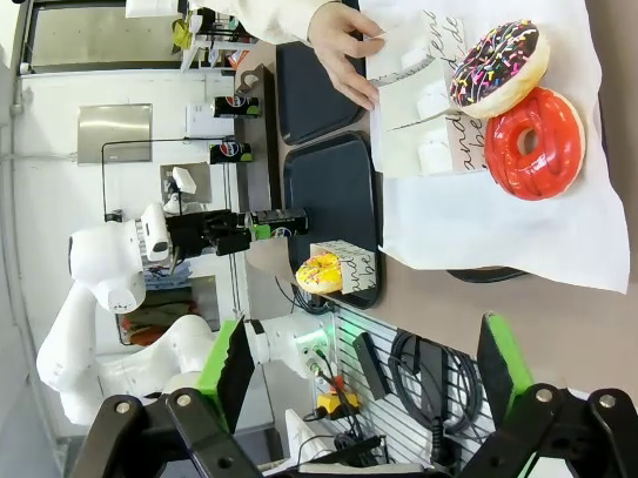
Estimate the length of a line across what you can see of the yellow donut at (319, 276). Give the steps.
Actual size: about 5.3 cm
Opposite edges: (315, 256), (322, 293)
Apparent size = sqrt((322 - 315)^2 + (293 - 256)^2) = 38 px
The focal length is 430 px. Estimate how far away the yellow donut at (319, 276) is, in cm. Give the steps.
Distance from the camera = focal length * actual size / apparent size = 430 * 5.3 / 38 = 60.0 cm
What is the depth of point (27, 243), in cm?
286.7
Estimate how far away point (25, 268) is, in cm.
286.0
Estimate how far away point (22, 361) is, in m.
2.570
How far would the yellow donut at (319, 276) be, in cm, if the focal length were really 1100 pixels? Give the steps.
Distance from the camera = focal length * actual size / apparent size = 1100 * 5.3 / 38 = 153.4 cm
